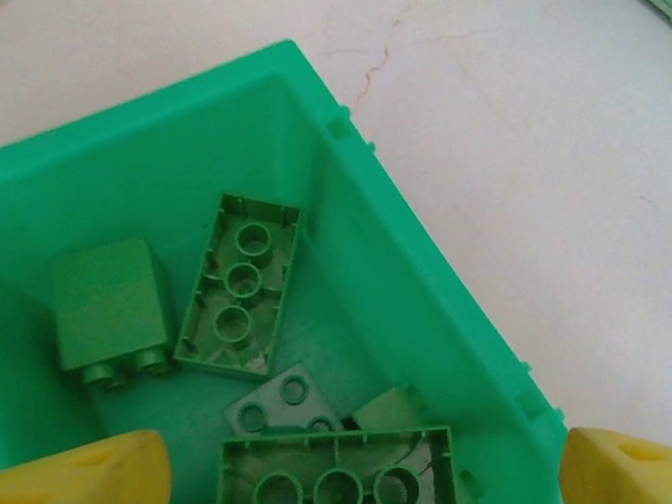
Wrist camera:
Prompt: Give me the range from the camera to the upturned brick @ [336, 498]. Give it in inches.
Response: 5.4 in

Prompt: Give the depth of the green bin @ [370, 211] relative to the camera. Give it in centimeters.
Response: 14.5 cm

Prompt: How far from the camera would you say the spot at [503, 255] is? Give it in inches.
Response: 8.9 in

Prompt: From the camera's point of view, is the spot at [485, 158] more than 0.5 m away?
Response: no

